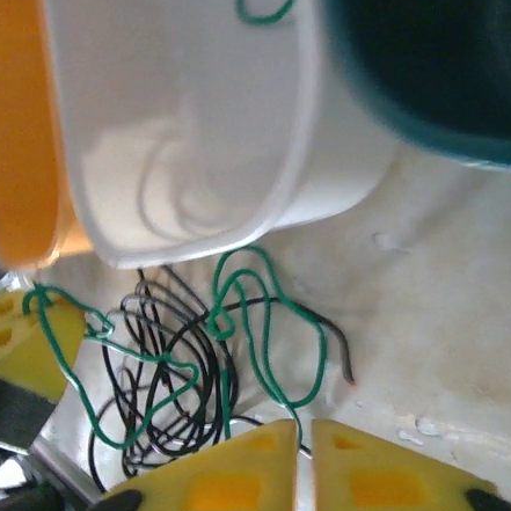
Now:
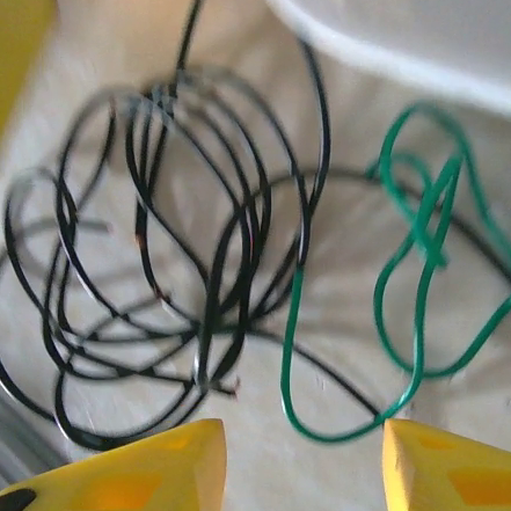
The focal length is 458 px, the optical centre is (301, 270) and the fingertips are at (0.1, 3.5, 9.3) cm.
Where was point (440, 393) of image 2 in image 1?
[325, 410]
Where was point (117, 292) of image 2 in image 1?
[160, 421]
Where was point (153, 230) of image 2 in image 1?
[173, 378]
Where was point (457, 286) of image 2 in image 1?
[302, 339]
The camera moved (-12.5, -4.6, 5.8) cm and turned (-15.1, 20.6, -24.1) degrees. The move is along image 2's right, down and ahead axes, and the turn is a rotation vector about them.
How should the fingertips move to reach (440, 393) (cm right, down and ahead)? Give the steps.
Match in image 1: (325, 410)
Lens distortion: small
Corrected for the turn = (325, 410) rotated by (15.1, -20.6, 24.1) degrees = (126, 254)
Disparity in x = 126 - 440 = -314 px
Pixels from centre = 126 - 301 = -175 px
Depth = (focal length × move right - pixels from centre × move ahead) / disparity = (458 × (-12.5) - (-175) × 5.8) / (-314) = (-5725 - (-1015)) / (-314) = -4710 / (-314) = 15.0 cm
Right of the camera = (x - centre x) × depth / focal length = (440 - 301) × 15.0 / 458 = 4.6 cm
Down from the camera = (y - centre y) × depth / focal length = (393 - 270) × 15.0 / 458 = 4.0 cm
Offset = (right, down, depth) - fingertips = (4.6, 4.0, 15.0) - (0.1, 3.5, 9.3) = (4.5, 0.5, 5.7) cm
Between the fingers? no
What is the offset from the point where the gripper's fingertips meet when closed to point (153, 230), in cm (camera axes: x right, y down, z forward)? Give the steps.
Match in image 1: (173, 378)
Lens distortion: small
Corrected for the turn = (173, 378) rotated by (15.1, -20.6, 24.1) degrees = (-42, 155)
Disparity in x = -42 - 153 = -195 px
Pixels from centre = -42 - 301 = -343 px
Depth = (focal length × move right - pixels from centre × move ahead) / disparity = (458 × (-12.5) - (-343) × 5.8) / (-195) = (-5725 - (-1989.4)) / (-195) = -3735.6 / (-195) = 19.2 cm
Right of the camera = (x - centre x) × depth / focal length = (153 - 301) × 19.2 / 458 = -6.2 cm
Down from the camera = (y - centre y) × depth / focal length = (230 - 270) × 19.2 / 458 = -1.7 cm
Offset = (right, down, depth) - fingertips = (-6.2, -1.7, 19.2) - (0.1, 3.5, 9.3) = (-6.3, -5.2, 9.9) cm
Between the fingers? no
